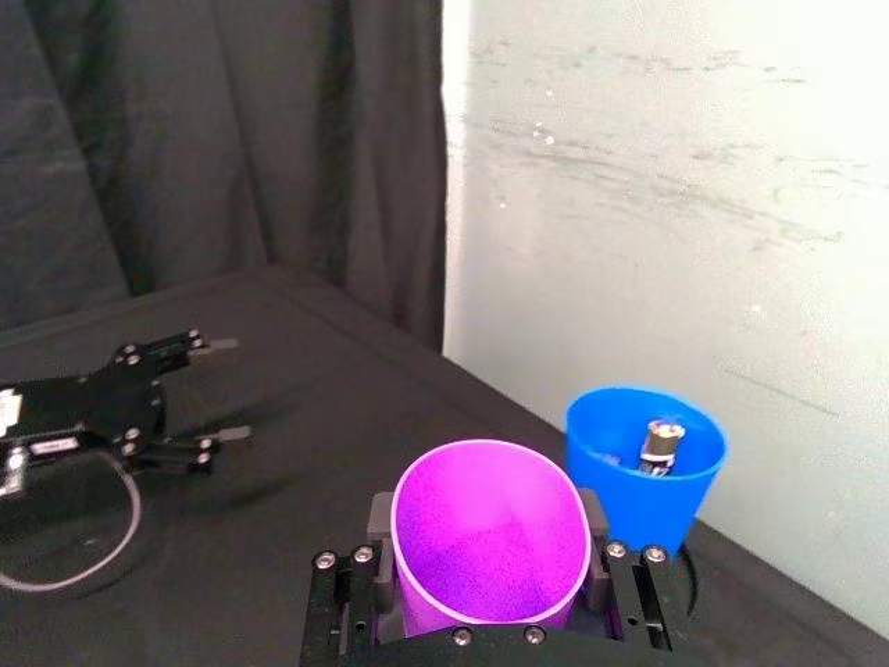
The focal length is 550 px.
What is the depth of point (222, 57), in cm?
68.2
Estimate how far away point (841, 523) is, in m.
0.621
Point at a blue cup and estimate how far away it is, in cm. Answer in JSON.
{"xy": [647, 480], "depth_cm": 19.6}
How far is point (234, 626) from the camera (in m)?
0.337
